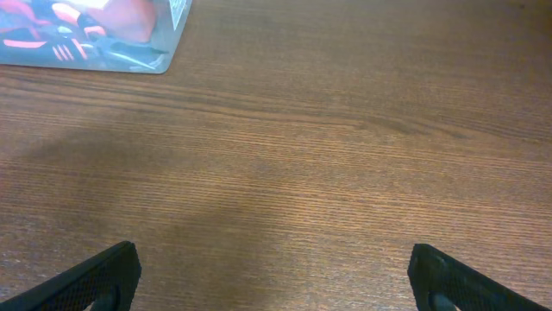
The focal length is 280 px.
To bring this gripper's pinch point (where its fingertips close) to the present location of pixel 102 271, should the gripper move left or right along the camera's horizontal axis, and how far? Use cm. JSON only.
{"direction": "left", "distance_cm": 4.6}

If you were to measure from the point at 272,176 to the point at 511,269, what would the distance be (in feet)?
0.59

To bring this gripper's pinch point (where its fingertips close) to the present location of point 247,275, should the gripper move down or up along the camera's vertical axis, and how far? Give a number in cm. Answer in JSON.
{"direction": "down", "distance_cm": 4.2}

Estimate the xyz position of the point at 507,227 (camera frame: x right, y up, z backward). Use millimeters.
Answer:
(179, -56, -212)

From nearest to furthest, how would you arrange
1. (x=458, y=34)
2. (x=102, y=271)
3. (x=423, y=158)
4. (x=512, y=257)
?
(x=102, y=271) < (x=512, y=257) < (x=423, y=158) < (x=458, y=34)

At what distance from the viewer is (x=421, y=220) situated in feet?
0.69

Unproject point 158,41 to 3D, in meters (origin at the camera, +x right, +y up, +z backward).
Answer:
(-0.101, 0.099, -0.244)

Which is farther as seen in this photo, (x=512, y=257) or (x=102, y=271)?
(x=512, y=257)

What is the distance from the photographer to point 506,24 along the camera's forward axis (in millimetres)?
382

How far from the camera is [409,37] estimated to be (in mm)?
344

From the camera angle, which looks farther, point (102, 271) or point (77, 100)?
point (77, 100)

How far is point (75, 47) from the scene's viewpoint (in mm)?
238

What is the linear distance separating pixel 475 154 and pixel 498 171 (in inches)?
0.88

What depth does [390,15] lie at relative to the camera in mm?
371

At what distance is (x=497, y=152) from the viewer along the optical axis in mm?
253

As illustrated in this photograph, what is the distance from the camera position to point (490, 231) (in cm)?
20.9

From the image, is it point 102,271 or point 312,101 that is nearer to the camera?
point 102,271

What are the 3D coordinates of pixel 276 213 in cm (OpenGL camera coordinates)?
(0.2, -4.3, -20.4)

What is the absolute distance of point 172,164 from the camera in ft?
0.72

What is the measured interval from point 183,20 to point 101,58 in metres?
0.10

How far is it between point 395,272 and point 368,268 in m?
0.02

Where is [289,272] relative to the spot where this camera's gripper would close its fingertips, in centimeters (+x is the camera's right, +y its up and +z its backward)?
(1.0, -4.2, -8.7)

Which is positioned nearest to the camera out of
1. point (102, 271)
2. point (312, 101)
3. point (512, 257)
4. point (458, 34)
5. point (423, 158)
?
point (102, 271)

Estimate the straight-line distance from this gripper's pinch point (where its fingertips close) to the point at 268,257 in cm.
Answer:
9.7

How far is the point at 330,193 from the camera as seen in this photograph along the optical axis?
0.710 ft

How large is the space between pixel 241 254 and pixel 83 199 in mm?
120

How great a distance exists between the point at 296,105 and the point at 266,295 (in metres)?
0.16
